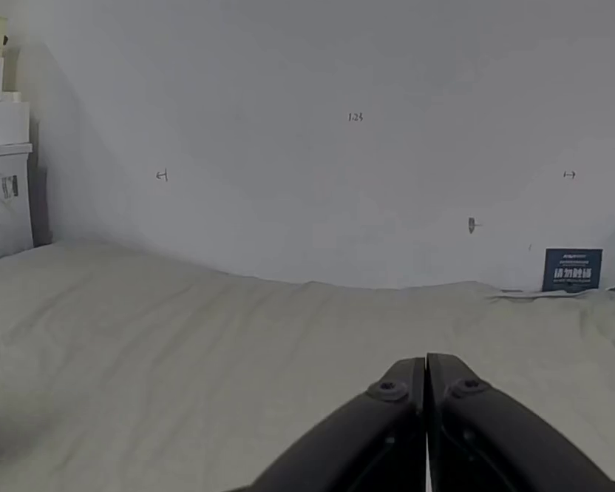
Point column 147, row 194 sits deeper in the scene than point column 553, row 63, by 0.48 meters.
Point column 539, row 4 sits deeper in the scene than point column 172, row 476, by 0.39 meters.
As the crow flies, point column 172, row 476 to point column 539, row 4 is 1.29 meters.
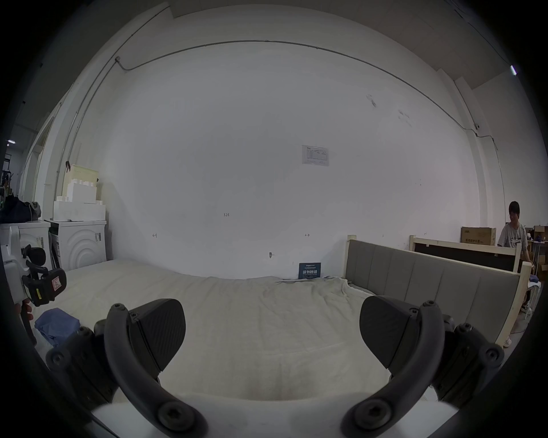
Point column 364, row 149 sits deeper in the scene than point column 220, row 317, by 0.66 meters.
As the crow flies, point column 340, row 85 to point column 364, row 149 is 0.80 meters.
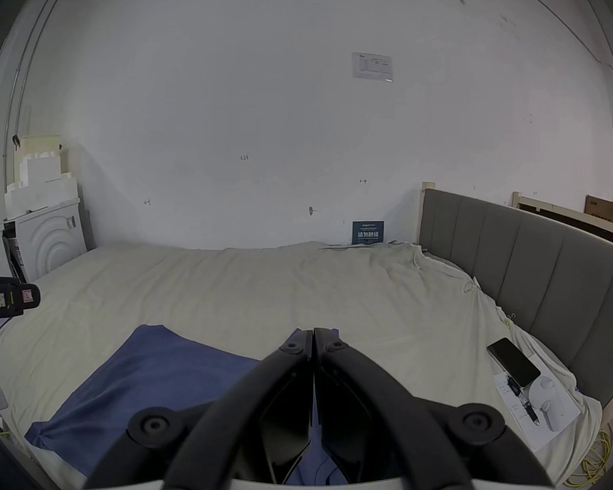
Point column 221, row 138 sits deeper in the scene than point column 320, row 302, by 0.38 meters.
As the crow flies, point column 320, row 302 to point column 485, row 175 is 1.31 meters.
